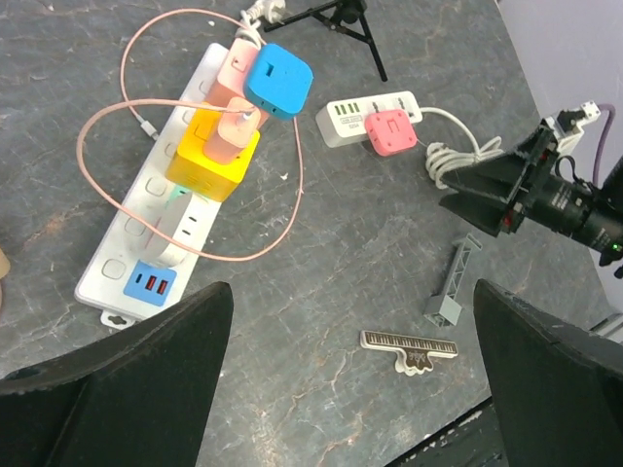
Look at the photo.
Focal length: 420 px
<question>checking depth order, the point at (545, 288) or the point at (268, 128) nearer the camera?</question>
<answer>the point at (268, 128)</answer>
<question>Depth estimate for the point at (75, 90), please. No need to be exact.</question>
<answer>roughly 17 in</answer>
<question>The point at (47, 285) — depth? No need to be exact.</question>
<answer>roughly 15 in</answer>
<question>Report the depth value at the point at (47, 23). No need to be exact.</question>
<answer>roughly 17 in</answer>
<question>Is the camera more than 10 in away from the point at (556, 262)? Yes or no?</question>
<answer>yes</answer>
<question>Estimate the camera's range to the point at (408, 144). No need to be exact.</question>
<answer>roughly 21 in</answer>
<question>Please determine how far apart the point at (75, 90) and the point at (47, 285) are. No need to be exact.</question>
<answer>roughly 7 in</answer>
